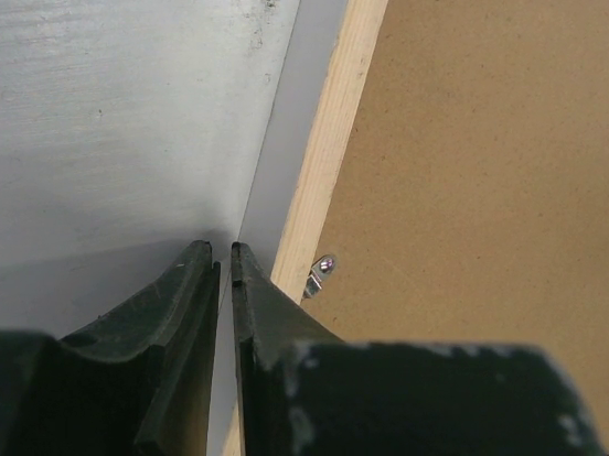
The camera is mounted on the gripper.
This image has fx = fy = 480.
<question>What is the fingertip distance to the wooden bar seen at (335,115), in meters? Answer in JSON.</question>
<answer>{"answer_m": 0.054}</answer>
